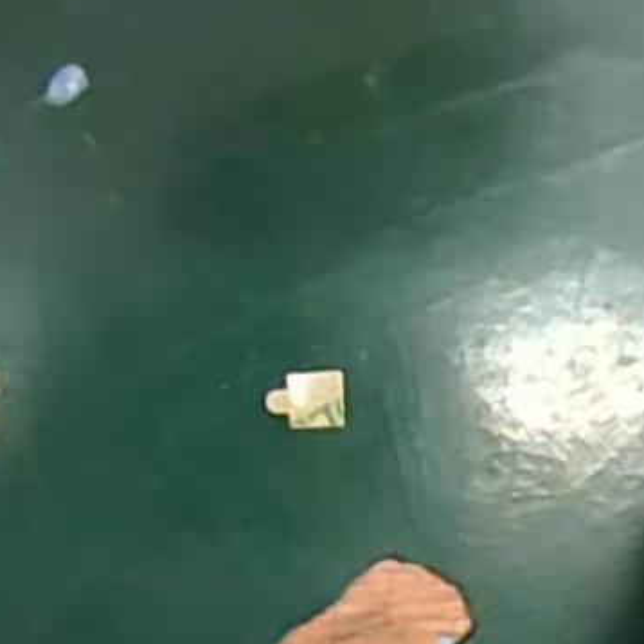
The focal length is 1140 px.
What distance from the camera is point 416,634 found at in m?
0.132

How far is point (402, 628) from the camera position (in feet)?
0.431

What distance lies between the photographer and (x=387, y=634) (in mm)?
131

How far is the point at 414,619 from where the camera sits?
0.432 feet
